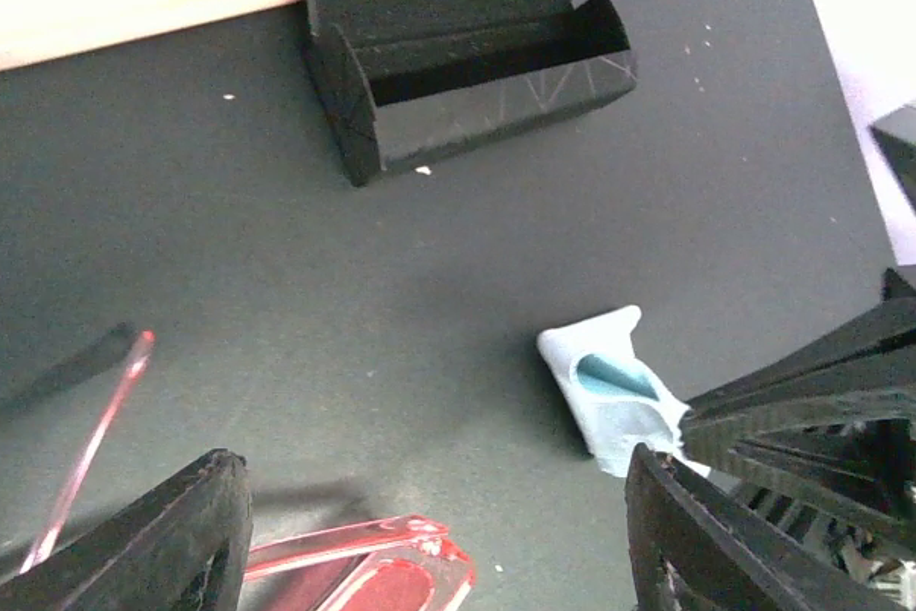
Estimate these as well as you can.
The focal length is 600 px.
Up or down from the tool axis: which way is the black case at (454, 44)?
The gripper should go up.

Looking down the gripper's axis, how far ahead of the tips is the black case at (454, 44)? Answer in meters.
Roughly 0.209 m ahead of the tips.

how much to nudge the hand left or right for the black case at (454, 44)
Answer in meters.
Around 0.004 m right.

